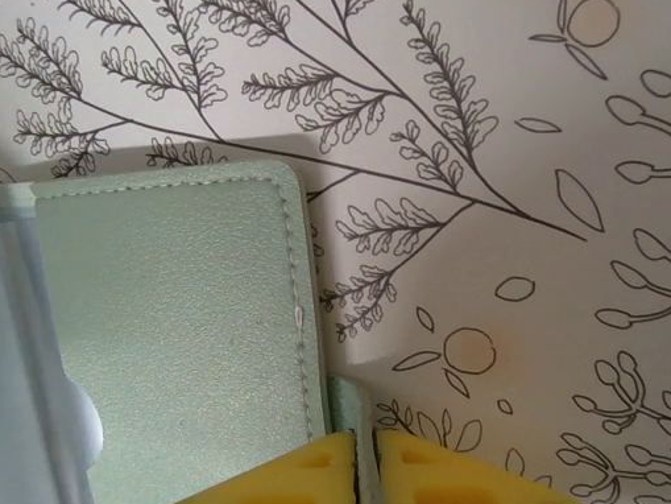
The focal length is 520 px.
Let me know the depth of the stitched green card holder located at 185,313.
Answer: 10.1 cm
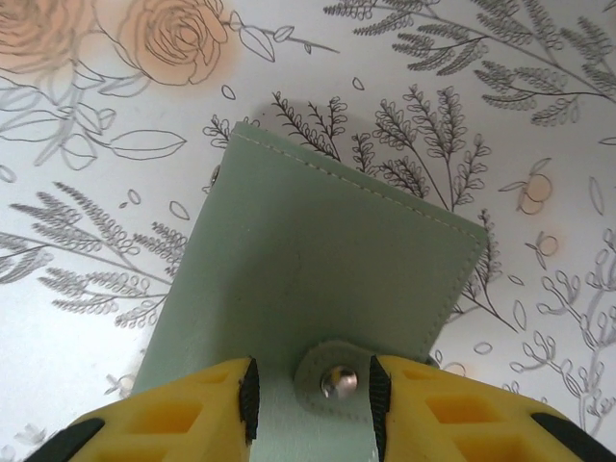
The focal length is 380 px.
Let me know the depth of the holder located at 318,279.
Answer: 9.4 cm
